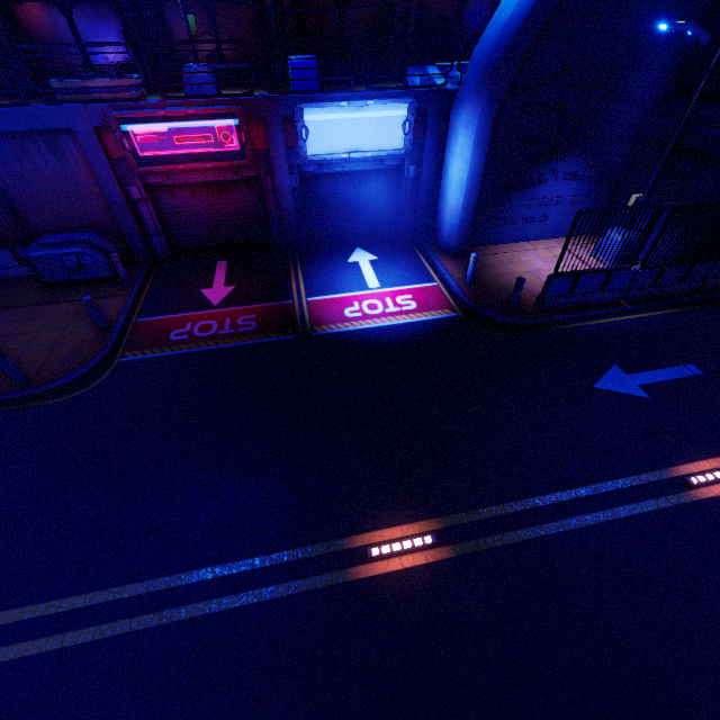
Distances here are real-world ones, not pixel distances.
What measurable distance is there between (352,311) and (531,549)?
7.49 meters

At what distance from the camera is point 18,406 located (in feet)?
27.6

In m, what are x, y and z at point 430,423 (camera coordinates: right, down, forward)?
(1.55, 1.40, 7.94)

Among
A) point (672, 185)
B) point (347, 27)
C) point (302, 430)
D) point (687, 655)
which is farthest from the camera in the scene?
point (347, 27)

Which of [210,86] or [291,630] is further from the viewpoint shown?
[210,86]

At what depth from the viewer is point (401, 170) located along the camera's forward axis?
13.5 meters

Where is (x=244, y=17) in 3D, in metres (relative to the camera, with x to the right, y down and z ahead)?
(-4.46, -13.25, 13.93)

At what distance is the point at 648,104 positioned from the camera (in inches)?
444

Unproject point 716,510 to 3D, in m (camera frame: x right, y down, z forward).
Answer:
(6.42, 2.71, 6.49)

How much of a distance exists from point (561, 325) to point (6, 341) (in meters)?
15.5

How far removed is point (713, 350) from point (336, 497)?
10.6 metres

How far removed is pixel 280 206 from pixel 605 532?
12.7m

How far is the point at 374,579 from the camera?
5746 millimetres

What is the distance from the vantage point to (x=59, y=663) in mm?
5047

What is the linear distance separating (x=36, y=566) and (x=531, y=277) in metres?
14.0

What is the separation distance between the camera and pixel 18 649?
516 cm

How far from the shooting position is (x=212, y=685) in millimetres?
4859

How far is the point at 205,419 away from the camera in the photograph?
8102mm

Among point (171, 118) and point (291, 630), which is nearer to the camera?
point (291, 630)

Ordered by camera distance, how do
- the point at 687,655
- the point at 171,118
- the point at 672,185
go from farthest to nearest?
1. the point at 672,185
2. the point at 171,118
3. the point at 687,655

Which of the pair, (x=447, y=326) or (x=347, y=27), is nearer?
(x=447, y=326)

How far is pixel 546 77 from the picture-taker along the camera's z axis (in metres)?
10.2

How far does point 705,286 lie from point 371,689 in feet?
45.8
